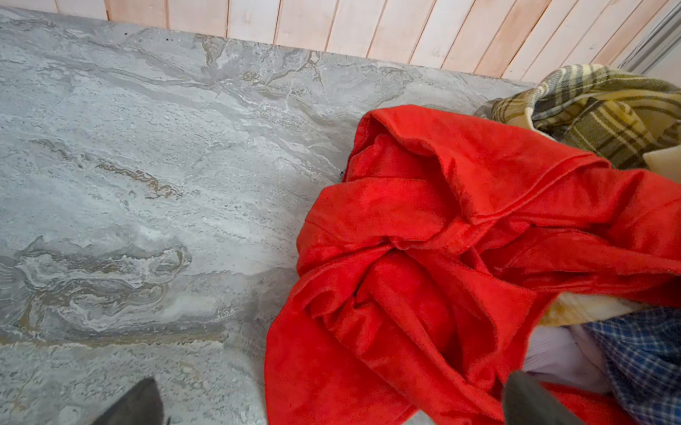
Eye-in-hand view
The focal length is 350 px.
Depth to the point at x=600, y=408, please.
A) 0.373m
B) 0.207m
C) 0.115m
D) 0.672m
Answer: B) 0.207m
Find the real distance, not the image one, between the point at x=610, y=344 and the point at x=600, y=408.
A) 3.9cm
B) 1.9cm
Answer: A) 3.9cm
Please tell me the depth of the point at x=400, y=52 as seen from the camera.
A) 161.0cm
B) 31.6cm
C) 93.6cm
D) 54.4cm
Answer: D) 54.4cm
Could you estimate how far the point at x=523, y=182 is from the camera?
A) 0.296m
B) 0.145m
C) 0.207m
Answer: C) 0.207m
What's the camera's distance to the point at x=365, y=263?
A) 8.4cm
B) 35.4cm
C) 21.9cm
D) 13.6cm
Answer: C) 21.9cm
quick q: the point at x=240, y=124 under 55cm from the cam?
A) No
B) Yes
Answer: B) Yes
